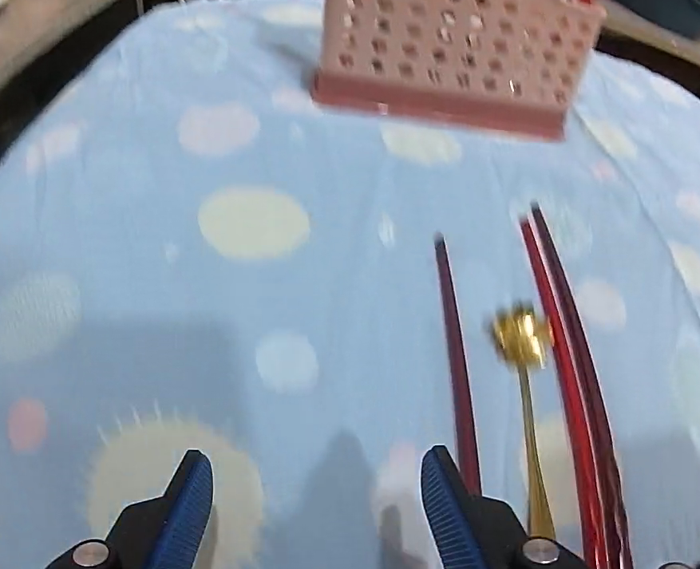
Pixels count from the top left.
Question: Find the depth of pixel column 690, row 527. Round it. Write numbers in words.
Answer: fifteen centimetres

Question: I need to know: is pixel column 510, row 341 nearer the camera than pixel column 637, row 124 is? Reply YES or NO.
Answer: YES

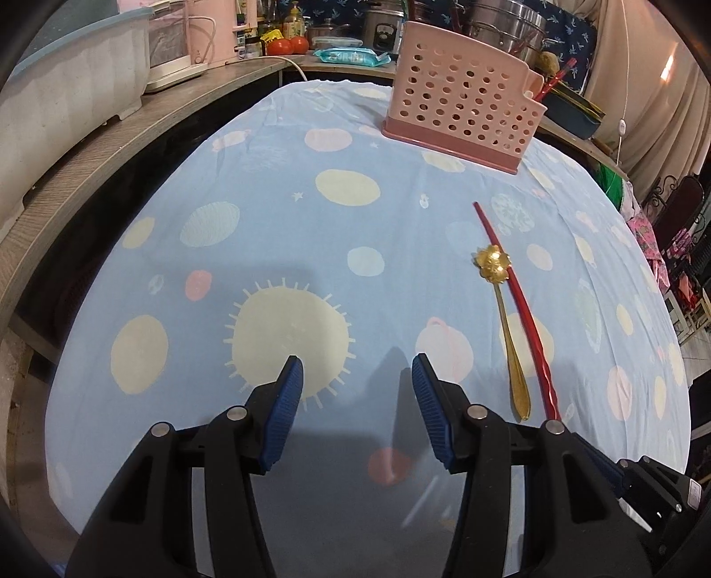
Question: Find the depth of pixel column 241, row 90. Round it. Write numbers in words.
Answer: thirty-five centimetres

Question: I need to know: is pixel column 505, row 120 nearer the camera than pixel column 126, row 359 is? Reply YES or NO.
Answer: NO

